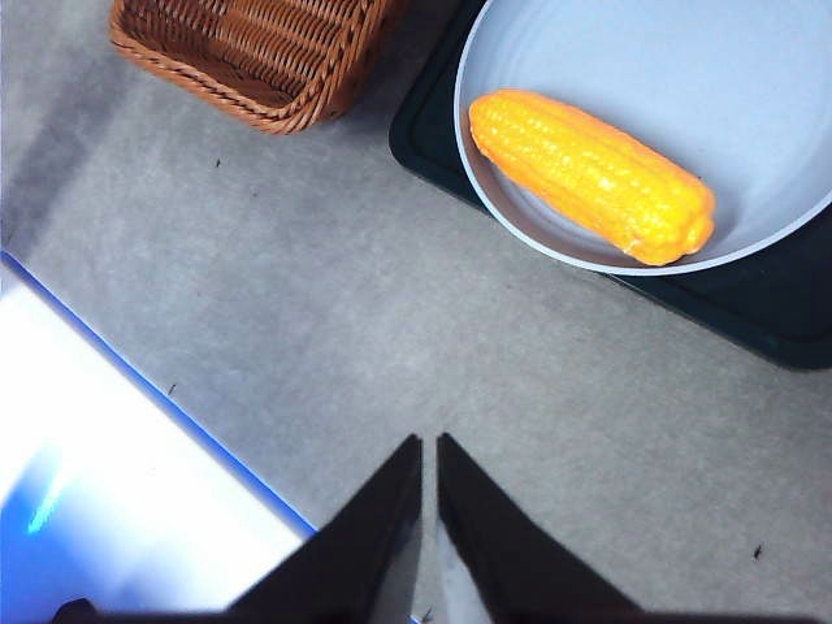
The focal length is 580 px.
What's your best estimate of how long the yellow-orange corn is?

0.134 m

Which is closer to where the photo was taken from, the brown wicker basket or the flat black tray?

the flat black tray

